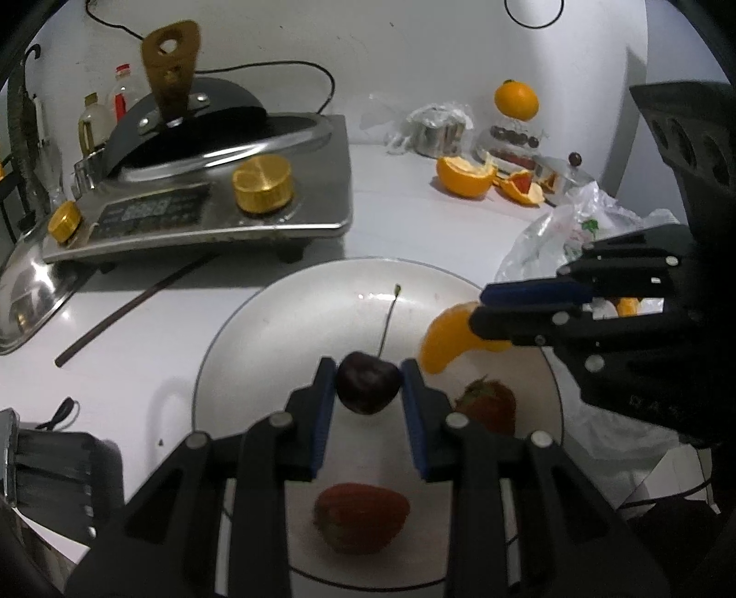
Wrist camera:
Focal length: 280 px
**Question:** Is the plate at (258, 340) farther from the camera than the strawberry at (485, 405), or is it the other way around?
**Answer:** the plate

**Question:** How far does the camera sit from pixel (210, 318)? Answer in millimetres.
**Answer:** ~184 millimetres

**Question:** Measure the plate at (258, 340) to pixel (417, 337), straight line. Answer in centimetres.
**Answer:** ~9.7 centimetres

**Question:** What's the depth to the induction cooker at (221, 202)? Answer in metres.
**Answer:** ~0.169 metres

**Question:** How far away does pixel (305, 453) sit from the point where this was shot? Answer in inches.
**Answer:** ~2.7 inches

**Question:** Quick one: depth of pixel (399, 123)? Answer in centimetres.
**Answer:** ~54.5 centimetres

